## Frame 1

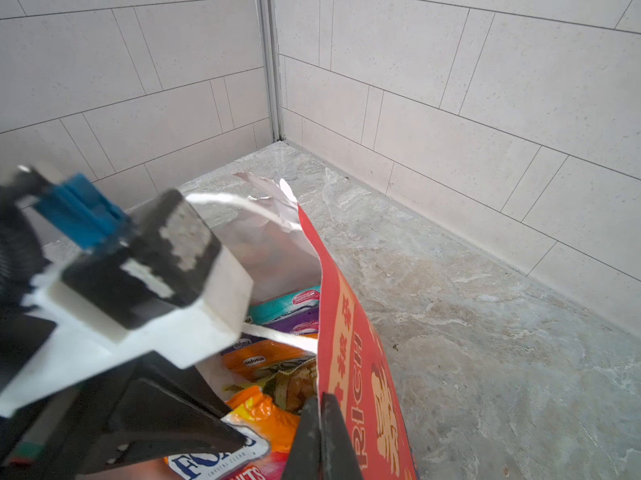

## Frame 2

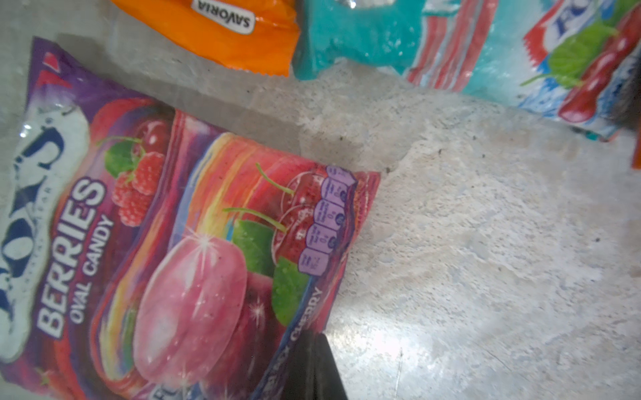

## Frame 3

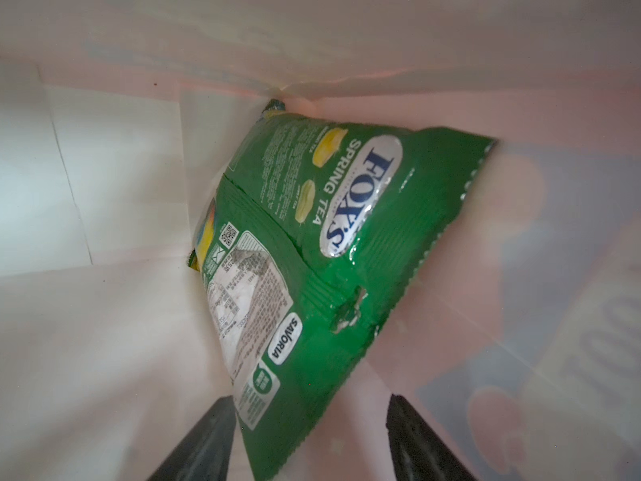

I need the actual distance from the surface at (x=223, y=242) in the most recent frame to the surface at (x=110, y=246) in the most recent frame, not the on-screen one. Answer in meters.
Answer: 0.09 meters.
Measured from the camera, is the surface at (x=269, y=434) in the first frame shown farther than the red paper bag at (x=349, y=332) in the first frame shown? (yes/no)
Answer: Yes.
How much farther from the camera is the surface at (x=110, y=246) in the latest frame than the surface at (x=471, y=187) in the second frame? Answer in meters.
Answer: 0.07 meters.
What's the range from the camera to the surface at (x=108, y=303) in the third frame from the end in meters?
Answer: 0.08 meters.
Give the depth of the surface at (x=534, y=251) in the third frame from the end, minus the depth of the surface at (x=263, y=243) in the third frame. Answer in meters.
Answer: 0.36 meters.
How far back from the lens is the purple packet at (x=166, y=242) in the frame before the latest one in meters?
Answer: 0.08 meters.
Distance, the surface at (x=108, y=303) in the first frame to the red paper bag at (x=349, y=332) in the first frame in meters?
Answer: 0.10 meters.
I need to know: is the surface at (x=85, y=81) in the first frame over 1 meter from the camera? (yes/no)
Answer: No.
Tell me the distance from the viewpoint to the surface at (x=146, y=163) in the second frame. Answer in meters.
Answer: 0.08 meters.
